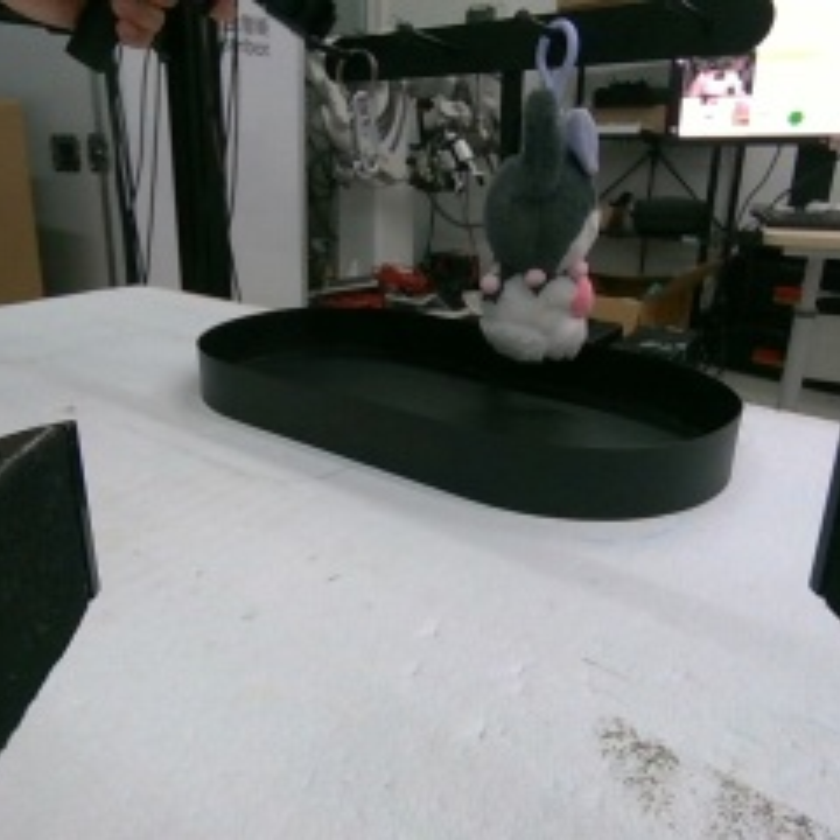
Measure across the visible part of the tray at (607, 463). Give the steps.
True span ≈ 25.5 cm
Edge pixels: (200, 363), (734, 459)
Apparent span = sqrt((734 - 200)^2 + (459 - 363)^2) = 543 px
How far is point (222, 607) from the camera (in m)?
0.234
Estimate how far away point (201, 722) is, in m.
0.187
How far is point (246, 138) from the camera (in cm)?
231.6
